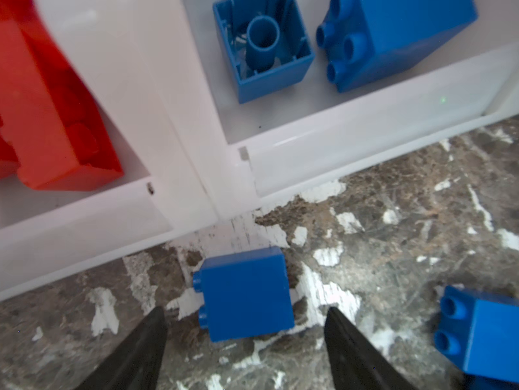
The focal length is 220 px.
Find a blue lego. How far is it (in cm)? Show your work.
Position in the image: (242, 282)
Opposite edges: (204, 301), (288, 287)
Size in the image = √((288 - 204)² + (301 - 287)²) = 85 px
Actual size ≈ 3.8 cm
Distance = focal length · actual size / size in the image = 220 · 3.8 / 85 = 9.8 cm
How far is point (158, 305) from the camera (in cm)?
11.3
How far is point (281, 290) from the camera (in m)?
0.097
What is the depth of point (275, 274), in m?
0.097
